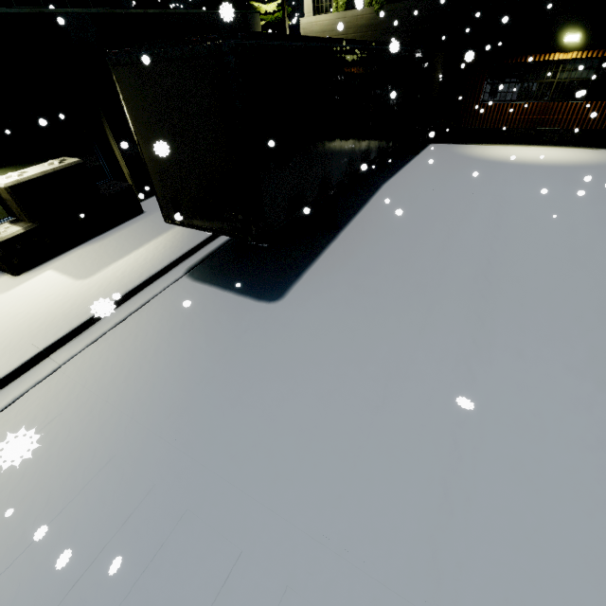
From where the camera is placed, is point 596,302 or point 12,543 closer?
point 12,543

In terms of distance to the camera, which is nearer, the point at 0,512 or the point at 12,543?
the point at 12,543

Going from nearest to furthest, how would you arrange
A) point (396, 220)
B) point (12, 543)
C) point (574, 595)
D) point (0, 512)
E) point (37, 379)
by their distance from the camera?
point (574, 595) → point (12, 543) → point (0, 512) → point (37, 379) → point (396, 220)

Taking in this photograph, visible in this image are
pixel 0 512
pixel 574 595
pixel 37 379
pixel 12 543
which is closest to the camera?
pixel 574 595

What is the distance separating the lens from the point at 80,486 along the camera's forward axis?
391cm

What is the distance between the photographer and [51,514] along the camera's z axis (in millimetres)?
3695

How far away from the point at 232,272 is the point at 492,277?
5.77 meters

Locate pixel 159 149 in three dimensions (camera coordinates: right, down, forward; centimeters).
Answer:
(-166, -178, 350)

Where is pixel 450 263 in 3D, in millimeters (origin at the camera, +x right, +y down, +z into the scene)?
(3318, -886, 6828)

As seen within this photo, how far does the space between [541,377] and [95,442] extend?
6574 millimetres

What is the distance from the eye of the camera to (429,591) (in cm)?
289

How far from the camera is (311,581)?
302 centimetres

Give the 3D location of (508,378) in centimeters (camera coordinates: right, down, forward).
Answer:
(307, 112, 452)

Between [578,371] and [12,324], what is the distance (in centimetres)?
1017

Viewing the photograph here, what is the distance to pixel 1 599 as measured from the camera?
3135mm

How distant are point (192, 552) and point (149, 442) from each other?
1566 mm

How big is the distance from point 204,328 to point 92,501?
3.03 metres

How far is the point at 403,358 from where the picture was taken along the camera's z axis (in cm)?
496

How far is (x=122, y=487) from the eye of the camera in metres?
3.85

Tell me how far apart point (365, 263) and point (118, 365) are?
5.47 meters

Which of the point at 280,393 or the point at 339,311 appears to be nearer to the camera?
the point at 280,393

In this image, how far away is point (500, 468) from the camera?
143 inches

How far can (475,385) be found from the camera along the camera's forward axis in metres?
4.47
